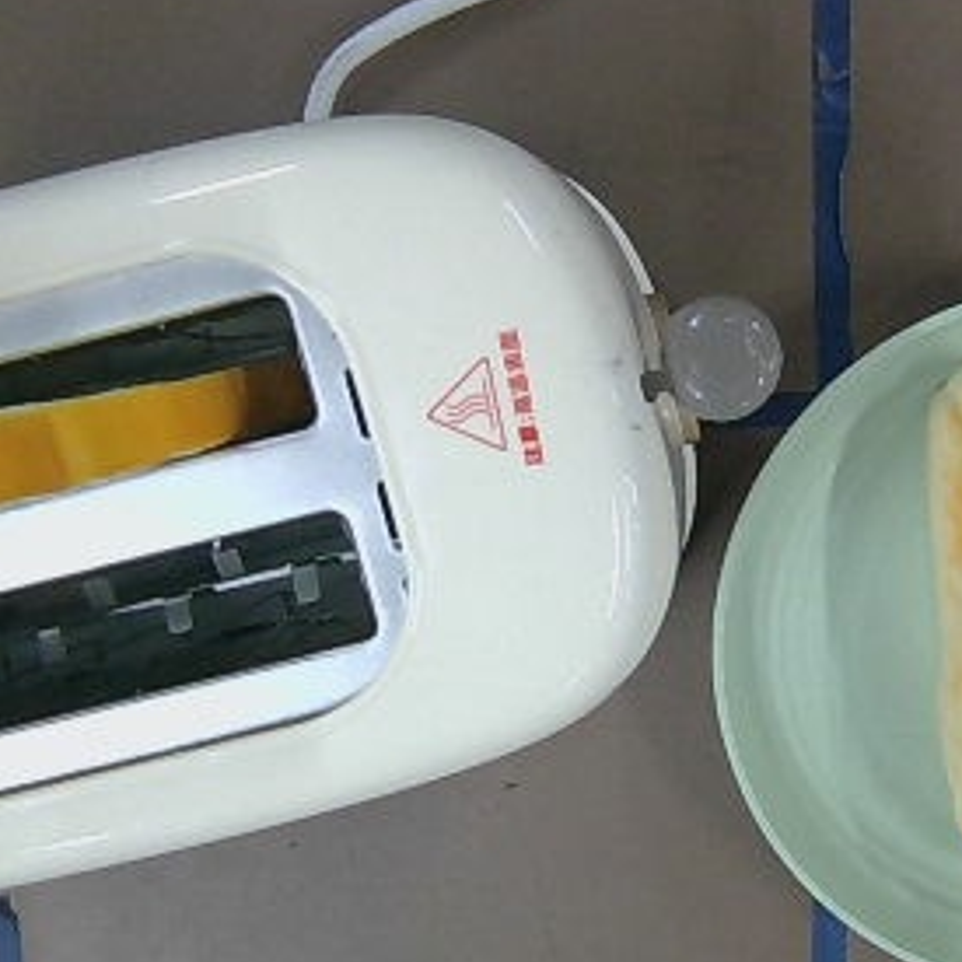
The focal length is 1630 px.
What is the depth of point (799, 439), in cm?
43.0
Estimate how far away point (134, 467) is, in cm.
27.2
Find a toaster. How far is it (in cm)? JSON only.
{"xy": [494, 676], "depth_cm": 30.5}
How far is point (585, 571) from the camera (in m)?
0.302
